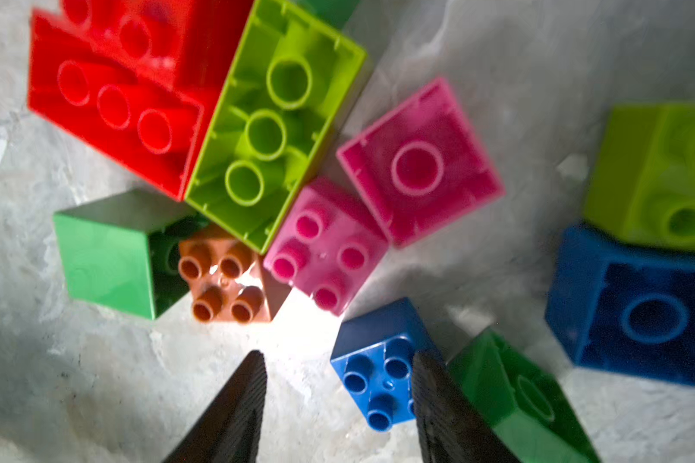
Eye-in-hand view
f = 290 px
**Left or right: which lateral move takes the gripper toward the lime brick at (662, 199)?**
right

**To reach the lime brick at (662, 199), which vertical direction in the picture must the blue brick at (642, 311) travel?**
up

**Which way along the left-right axis of the frame is the blue brick at (642, 311) from the hand?**
right

